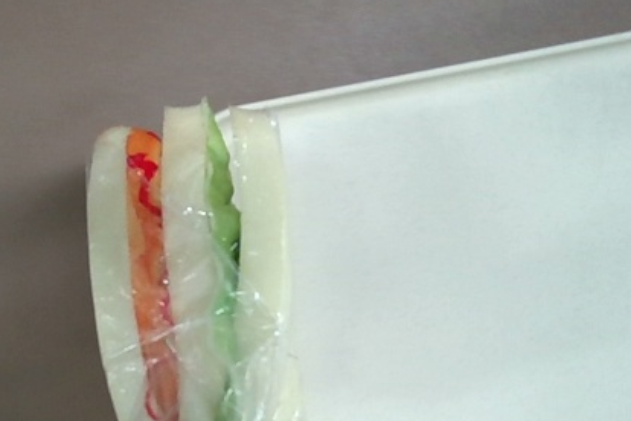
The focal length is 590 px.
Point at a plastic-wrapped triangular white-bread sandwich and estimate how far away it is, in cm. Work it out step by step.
Position in the image: (188, 229)
Edges: (99, 343), (287, 325)
Size in pixels = √((287 - 99)² + (343 - 325)²) = 189 px
Real size ≈ 4.7 cm
Distance from the camera = focal length × real size / size in pixels = 590 × 4.7 / 189 = 14.7 cm
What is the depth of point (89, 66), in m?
0.27
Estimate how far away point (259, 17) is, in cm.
26.8
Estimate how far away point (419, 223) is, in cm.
29.5
